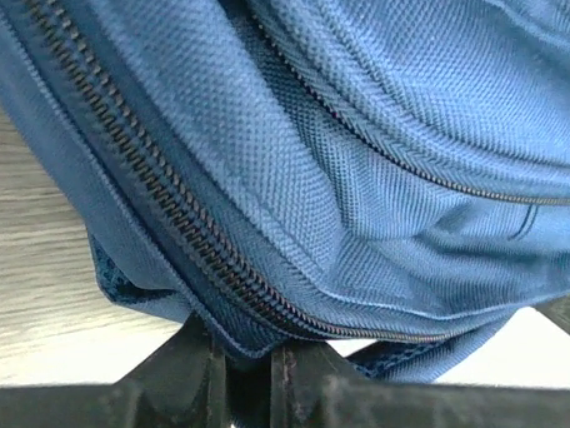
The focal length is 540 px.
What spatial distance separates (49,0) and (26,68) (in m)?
0.01

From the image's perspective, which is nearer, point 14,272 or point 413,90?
point 413,90

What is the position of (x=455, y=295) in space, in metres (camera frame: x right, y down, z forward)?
(0.045, 0.022, 0.143)

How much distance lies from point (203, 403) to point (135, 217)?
0.04m

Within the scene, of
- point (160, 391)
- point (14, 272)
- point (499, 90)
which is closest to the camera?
point (160, 391)

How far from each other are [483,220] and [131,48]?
91 mm

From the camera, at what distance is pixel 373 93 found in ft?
0.34

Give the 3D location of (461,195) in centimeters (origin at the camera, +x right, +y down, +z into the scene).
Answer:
(4.0, -0.4, 12.6)

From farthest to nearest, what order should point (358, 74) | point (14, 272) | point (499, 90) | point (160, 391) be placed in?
1. point (14, 272)
2. point (499, 90)
3. point (358, 74)
4. point (160, 391)

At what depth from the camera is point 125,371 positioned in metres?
0.17

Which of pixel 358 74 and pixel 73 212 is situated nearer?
pixel 358 74

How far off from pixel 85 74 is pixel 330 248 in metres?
0.06

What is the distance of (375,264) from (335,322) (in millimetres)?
17

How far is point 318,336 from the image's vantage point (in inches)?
4.44

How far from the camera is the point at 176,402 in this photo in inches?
2.79

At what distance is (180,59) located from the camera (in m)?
0.09

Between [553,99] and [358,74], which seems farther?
[553,99]

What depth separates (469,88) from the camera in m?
0.12

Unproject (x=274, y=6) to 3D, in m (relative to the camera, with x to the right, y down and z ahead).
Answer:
(-0.002, -0.035, 0.093)

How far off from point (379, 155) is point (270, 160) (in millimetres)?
26

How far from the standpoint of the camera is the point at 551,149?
0.438ft

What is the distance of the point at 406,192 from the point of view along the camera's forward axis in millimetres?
117

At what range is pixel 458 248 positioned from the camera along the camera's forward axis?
13.7 cm
